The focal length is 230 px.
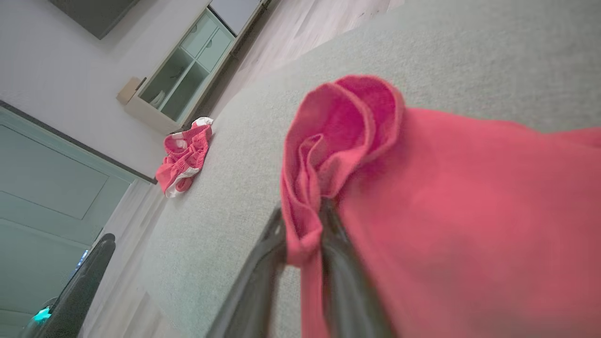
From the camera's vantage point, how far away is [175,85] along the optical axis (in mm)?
1841

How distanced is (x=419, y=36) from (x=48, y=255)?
3.265m

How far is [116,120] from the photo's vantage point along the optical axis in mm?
1809

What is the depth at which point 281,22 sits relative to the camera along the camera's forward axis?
6.655 feet

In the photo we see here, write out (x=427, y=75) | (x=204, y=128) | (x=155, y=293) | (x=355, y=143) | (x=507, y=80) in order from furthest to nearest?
1. (x=204, y=128)
2. (x=155, y=293)
3. (x=427, y=75)
4. (x=507, y=80)
5. (x=355, y=143)

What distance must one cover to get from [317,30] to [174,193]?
1436 millimetres

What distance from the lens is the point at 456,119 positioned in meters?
0.123

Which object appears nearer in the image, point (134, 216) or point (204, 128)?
point (204, 128)

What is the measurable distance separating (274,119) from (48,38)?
2285 millimetres

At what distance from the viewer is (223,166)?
0.357 m

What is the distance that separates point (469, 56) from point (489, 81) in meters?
0.032

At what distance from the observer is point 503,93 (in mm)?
134

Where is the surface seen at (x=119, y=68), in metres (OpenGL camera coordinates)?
(-1.446, 0.954, -1.789)

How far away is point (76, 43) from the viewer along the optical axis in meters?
1.594

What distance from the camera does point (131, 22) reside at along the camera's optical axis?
1817mm

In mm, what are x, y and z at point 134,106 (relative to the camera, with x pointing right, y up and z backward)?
(-1246, 607, -1702)

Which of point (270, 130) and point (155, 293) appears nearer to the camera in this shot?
point (270, 130)

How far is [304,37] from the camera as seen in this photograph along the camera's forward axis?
1479mm

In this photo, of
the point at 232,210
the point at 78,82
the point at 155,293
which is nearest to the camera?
the point at 232,210

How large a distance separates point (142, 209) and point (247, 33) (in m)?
2.116

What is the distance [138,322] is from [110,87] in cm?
172.9

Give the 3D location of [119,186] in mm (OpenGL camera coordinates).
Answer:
(-1971, 12, -2473)

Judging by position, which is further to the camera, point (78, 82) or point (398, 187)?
point (78, 82)
